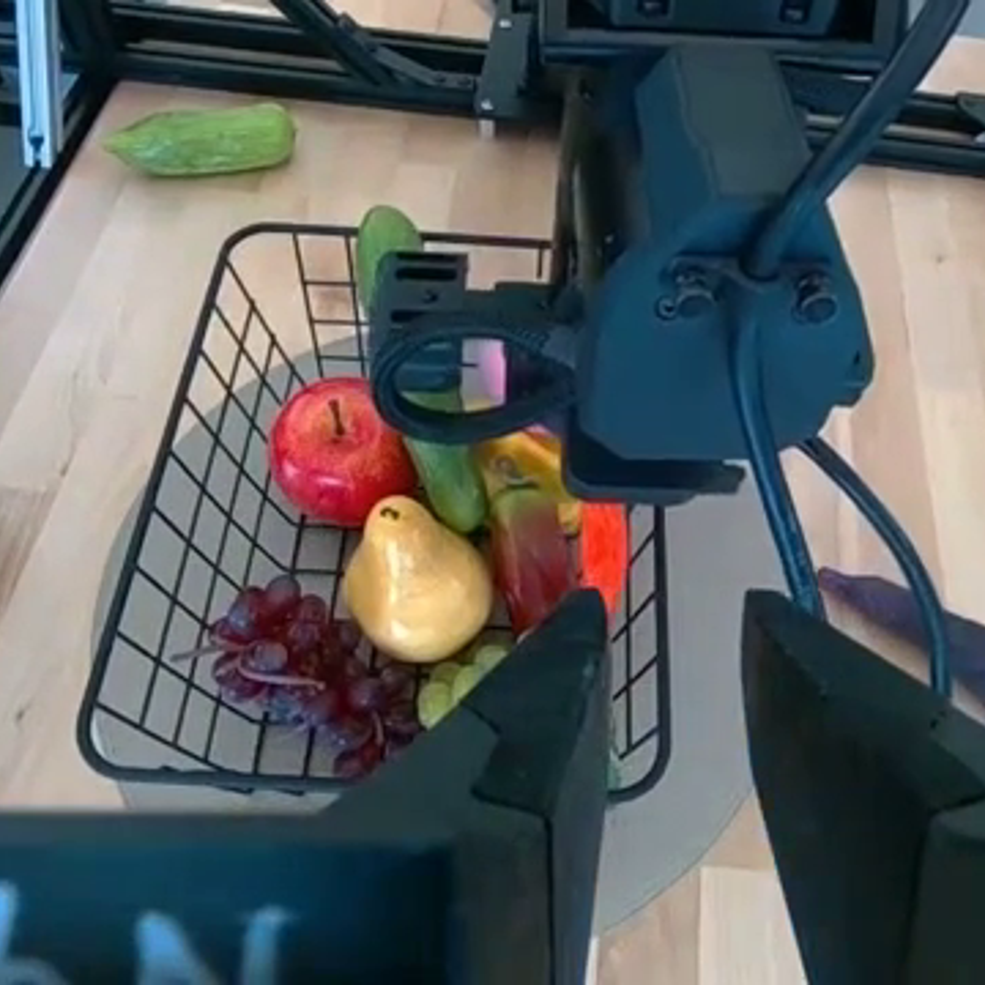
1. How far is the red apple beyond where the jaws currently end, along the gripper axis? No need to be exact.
335 millimetres
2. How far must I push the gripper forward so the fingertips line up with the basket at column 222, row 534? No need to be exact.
368 millimetres
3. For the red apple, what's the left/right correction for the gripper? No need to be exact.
130 millimetres to the left
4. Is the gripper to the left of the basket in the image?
no
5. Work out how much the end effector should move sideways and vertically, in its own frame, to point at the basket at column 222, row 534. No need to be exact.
213 millimetres to the left, then 146 millimetres down
